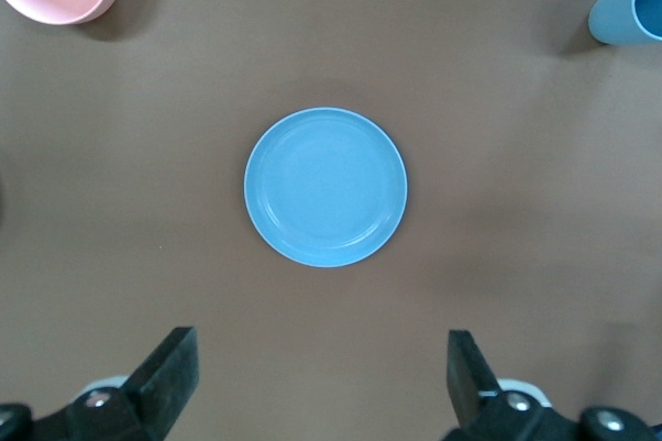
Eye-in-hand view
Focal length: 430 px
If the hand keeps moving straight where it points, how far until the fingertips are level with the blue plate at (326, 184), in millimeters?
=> Approx. 379 millimeters.
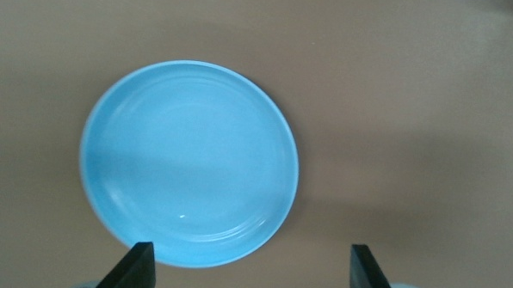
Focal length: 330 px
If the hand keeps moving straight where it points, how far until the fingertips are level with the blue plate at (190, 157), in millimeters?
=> Approx. 163 millimeters.
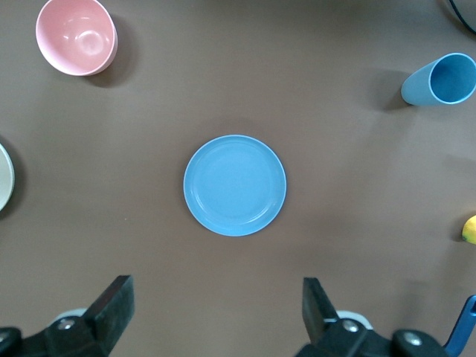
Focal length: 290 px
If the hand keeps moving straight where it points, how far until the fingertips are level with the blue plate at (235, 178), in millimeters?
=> Approx. 415 millimeters.
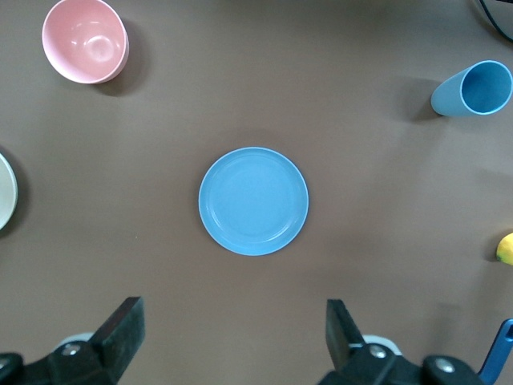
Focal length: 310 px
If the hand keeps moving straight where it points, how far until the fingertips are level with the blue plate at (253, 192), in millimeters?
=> Approx. 419 millimeters.
